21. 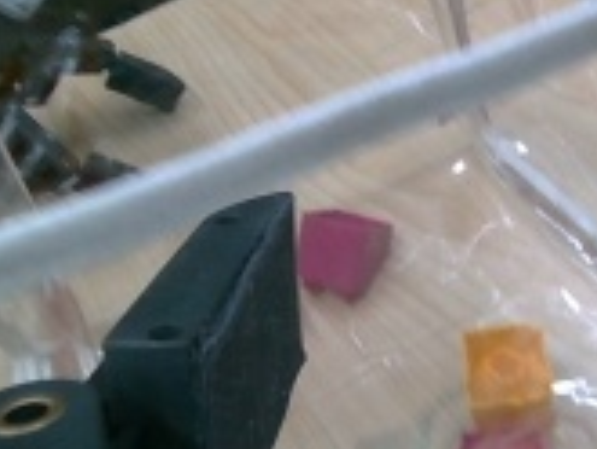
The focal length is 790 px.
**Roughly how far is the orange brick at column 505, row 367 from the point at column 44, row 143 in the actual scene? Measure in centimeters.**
approx. 24.0 cm

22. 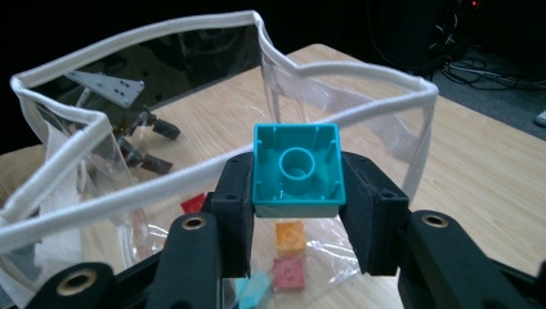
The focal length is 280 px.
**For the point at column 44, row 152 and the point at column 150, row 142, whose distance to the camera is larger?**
the point at column 150, row 142

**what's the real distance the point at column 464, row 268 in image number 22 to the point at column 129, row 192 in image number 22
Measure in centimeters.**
approx. 11.4 cm

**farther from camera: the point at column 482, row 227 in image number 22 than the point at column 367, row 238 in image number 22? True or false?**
true

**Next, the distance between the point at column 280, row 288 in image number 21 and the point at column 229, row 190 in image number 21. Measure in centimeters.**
approx. 2.8 cm

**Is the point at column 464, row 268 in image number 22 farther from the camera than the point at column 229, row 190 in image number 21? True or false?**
false

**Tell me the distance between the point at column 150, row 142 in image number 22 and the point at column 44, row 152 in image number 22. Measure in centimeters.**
approx. 13.8 cm

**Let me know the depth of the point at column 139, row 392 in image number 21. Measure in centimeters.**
approx. 7.3 cm

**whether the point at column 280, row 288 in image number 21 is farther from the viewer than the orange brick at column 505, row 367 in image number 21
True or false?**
false

